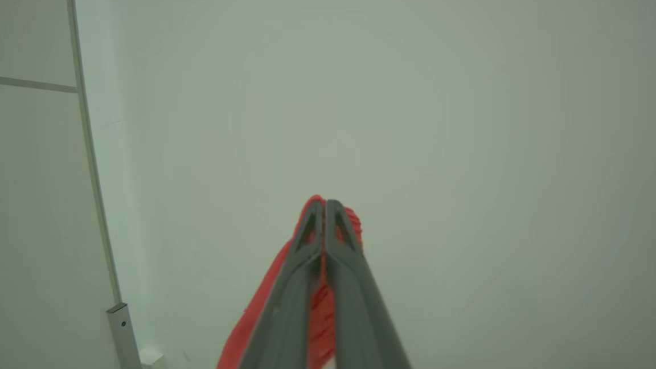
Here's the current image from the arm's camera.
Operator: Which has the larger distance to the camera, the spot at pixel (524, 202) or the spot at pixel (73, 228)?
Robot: spot at pixel (73, 228)
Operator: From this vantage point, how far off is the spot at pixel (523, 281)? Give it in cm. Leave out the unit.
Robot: 43.4
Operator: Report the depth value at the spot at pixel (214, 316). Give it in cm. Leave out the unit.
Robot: 64.0
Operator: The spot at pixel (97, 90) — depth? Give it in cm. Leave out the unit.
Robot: 61.3
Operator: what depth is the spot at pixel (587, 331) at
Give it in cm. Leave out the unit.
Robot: 40.6
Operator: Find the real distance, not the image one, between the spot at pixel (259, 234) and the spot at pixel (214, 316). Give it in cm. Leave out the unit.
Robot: 25.8
